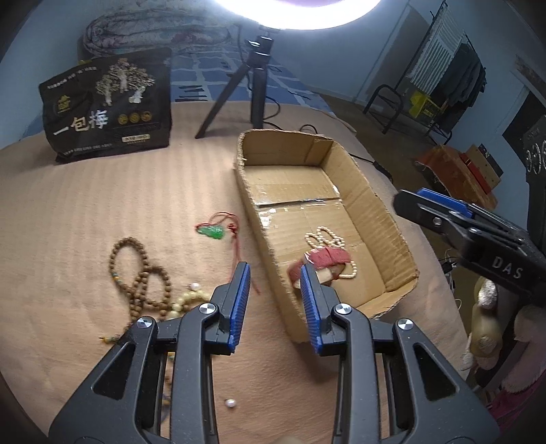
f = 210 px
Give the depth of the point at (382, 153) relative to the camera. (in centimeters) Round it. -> roughly 130 centimeters
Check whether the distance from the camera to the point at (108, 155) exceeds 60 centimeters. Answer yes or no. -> no
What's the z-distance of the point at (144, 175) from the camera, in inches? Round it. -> roughly 10 inches
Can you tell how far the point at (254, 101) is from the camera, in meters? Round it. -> roughly 0.28 meters
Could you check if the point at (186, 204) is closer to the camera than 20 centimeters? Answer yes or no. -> no
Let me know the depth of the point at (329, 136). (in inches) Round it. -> roughly 19 inches
